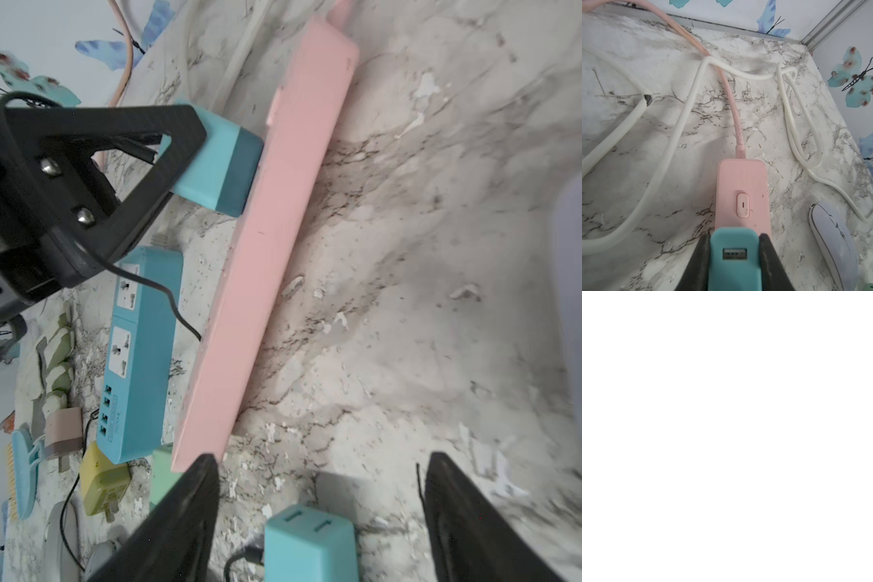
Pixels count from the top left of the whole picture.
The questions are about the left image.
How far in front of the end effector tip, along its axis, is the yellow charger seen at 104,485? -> 11.2 cm
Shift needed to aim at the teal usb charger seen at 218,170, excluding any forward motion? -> left 4.4 cm, up 6.7 cm
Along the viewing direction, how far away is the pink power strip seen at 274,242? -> 15.8 cm
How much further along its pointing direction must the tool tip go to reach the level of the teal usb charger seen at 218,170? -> 9.3 cm
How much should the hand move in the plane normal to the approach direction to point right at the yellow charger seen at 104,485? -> left 17.6 cm, down 17.2 cm
